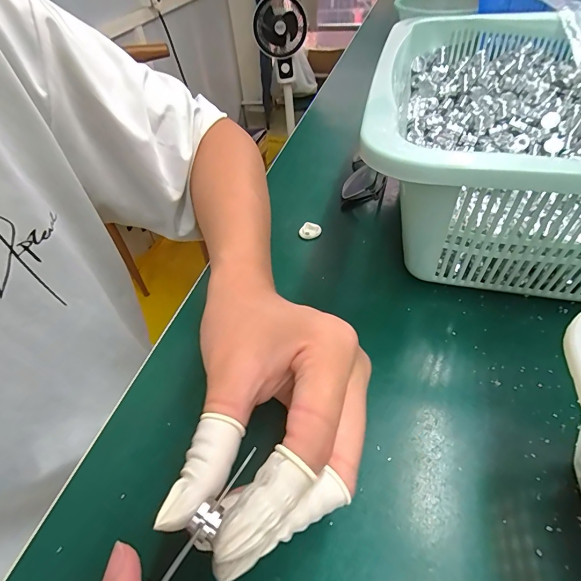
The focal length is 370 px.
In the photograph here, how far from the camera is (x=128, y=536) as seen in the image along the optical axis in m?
0.185

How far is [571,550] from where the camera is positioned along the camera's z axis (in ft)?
0.538

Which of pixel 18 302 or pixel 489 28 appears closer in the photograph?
pixel 18 302

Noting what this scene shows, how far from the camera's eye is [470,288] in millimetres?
270

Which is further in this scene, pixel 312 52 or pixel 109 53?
pixel 312 52

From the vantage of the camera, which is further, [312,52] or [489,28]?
[312,52]

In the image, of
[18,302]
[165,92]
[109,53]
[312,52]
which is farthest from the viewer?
[312,52]

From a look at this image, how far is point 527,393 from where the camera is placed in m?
0.217

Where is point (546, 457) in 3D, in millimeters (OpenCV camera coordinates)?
(132, 86, 192)

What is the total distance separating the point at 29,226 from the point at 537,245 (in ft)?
1.034

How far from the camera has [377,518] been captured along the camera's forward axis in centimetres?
18.0

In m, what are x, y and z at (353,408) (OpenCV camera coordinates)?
(0.027, 0.050, 0.158)

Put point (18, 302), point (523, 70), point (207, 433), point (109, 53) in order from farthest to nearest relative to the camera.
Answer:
point (523, 70) > point (109, 53) > point (18, 302) > point (207, 433)

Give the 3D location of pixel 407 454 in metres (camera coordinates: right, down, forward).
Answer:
(0.063, 0.088, 0.200)

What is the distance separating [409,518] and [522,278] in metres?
0.166

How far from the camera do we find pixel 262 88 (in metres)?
2.100

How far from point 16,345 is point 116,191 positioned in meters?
0.142

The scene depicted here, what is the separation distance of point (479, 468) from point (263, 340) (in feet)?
0.432

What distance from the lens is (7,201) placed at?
229 millimetres

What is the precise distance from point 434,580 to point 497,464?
0.065 m

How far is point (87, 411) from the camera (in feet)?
0.987

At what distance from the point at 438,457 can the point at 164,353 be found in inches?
6.83

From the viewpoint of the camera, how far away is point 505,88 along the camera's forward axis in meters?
0.349
